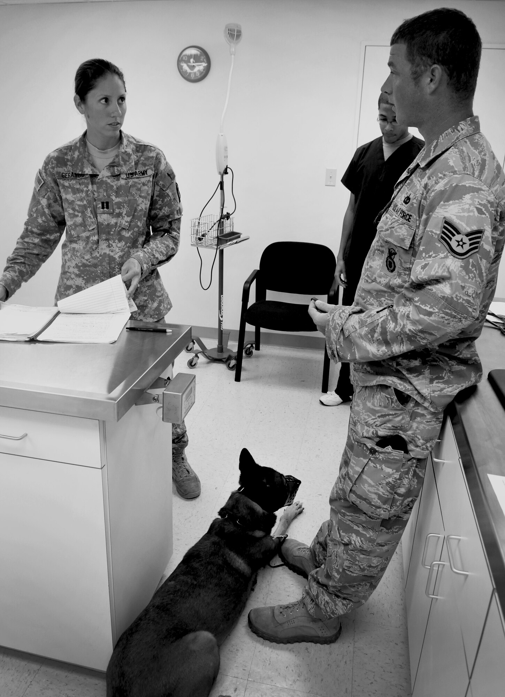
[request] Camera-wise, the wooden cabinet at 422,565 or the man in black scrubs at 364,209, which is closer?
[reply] Pretty sure it's the wooden cabinet.
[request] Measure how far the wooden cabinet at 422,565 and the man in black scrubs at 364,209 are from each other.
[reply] They're about 5.9 ft apart.
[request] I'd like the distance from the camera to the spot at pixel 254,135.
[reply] Looks like 14.3 ft.
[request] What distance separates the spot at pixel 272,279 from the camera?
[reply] Roughly 14.3 ft from the viewpoint.
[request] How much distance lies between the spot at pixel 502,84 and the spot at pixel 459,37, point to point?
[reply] Approximately 6.9 ft.
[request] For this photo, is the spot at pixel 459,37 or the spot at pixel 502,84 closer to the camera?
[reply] The spot at pixel 459,37 is the nearer one.
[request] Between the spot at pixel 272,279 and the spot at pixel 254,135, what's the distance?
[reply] Somewhere around 2.7 ft.
